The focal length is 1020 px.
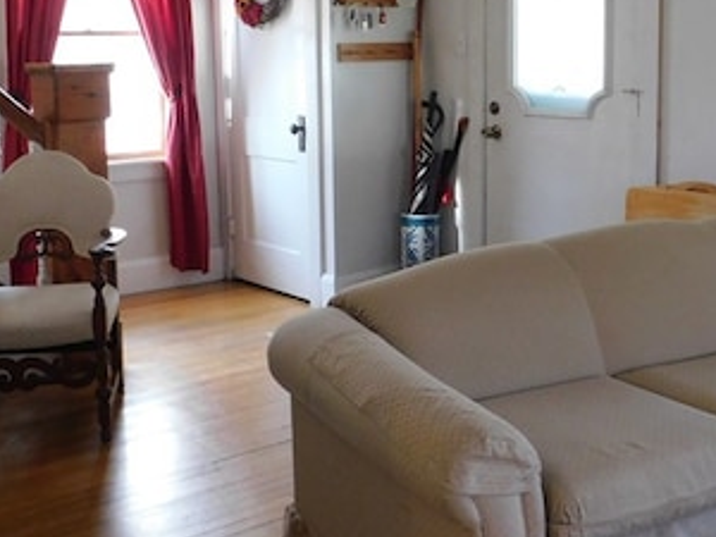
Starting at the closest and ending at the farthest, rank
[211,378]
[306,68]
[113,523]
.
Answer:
[113,523], [211,378], [306,68]

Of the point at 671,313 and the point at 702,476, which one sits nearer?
the point at 702,476

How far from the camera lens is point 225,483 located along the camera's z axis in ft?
10.4

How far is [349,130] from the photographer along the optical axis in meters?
4.93

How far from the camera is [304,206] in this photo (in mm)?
5182

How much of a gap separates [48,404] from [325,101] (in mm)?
1913

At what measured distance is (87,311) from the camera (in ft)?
11.5

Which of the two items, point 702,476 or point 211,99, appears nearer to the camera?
point 702,476

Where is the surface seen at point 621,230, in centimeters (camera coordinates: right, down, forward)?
(73, -11, 281)

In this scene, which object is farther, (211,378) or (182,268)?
(182,268)

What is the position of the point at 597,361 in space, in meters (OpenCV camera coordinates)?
(0.59, 0.23, 2.54)

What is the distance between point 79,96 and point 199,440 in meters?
1.54

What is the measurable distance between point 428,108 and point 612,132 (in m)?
1.11

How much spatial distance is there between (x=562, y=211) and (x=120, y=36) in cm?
248

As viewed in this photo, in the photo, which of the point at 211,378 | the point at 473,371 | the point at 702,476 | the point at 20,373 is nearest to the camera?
the point at 702,476

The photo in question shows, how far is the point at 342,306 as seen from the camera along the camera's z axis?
246 cm

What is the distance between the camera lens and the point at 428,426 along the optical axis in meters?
1.84

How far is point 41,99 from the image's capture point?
4.09m

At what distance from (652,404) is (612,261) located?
0.51 meters

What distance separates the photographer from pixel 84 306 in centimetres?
354

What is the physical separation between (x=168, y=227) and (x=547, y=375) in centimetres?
355

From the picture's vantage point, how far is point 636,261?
271 cm

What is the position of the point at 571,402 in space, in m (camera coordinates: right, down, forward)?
(0.48, 0.29, 2.31)
